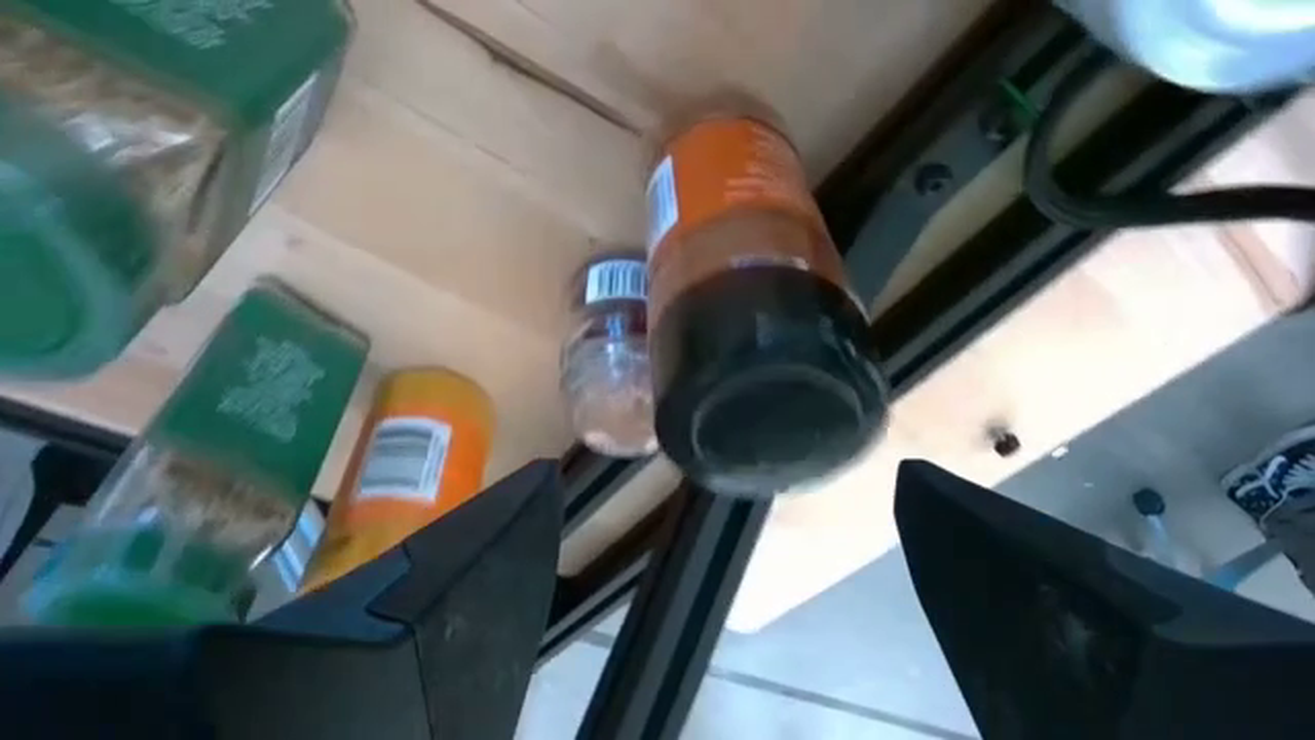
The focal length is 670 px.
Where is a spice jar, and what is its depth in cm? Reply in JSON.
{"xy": [769, 389], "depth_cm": 12.1}
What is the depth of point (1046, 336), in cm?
25.4
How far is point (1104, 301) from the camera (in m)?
0.24
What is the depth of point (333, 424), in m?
0.21
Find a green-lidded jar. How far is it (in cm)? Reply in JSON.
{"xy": [198, 502], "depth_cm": 16.7}
